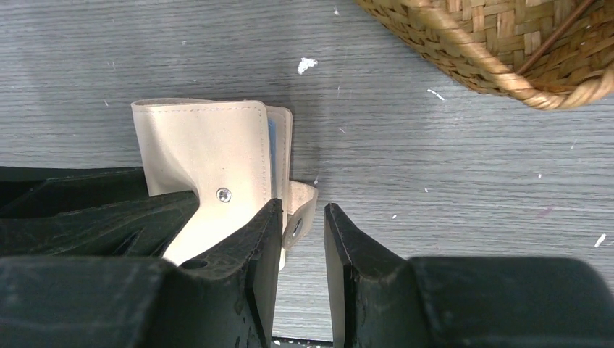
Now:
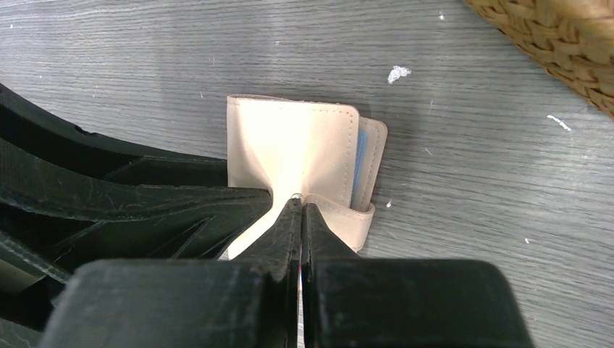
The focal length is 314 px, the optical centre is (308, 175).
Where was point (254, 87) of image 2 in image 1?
[166, 89]
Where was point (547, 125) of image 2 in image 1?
[428, 97]
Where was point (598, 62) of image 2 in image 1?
[453, 56]
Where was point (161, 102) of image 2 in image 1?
[56, 115]
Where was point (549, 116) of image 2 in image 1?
[428, 90]
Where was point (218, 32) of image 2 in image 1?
[113, 35]
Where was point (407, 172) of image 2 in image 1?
[327, 151]
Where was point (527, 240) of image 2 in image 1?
[426, 189]
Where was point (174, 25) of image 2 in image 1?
[54, 28]
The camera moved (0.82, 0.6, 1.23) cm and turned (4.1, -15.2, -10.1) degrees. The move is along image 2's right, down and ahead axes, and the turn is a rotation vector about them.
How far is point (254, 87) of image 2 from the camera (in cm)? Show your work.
In image 1: (166, 89)
Lens distortion: small
Corrected for the turn = (166, 89) rotated by (-4.1, 15.2, 10.1) degrees = (272, 104)
Parallax in x = 272 - 254 = 18 px
Pixels from centre = 272 - 308 = -36 px
Depth = (focal length * move right - pixels from centre * move ahead) / parallax = (314 * 0.82 - (-36) * 1.23) / 18 = (257.48 - (-44.28)) / 18 = 301.76 / 18 = 16.8 cm
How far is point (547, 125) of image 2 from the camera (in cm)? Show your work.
In image 1: (428, 97)
Lens distortion: small
Corrected for the turn = (428, 97) rotated by (-4.1, 15.2, 10.1) degrees = (547, 143)
Parallax in y = 143 - 125 = 18 px
Pixels from centre = 143 - 175 = -32 px
Depth = (focal length * move down - pixels from centre * move ahead) / parallax = (314 * 0.6 - (-32) * 1.23) / 18 = (188.4 - (-39.36)) / 18 = 227.76 / 18 = 12.7 cm
